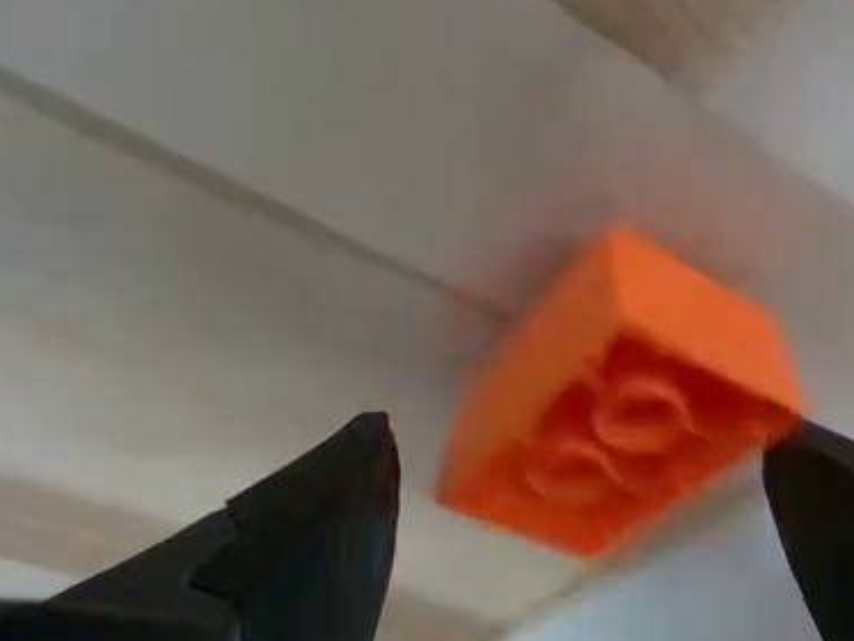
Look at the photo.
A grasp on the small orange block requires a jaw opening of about 5.0 centimetres.
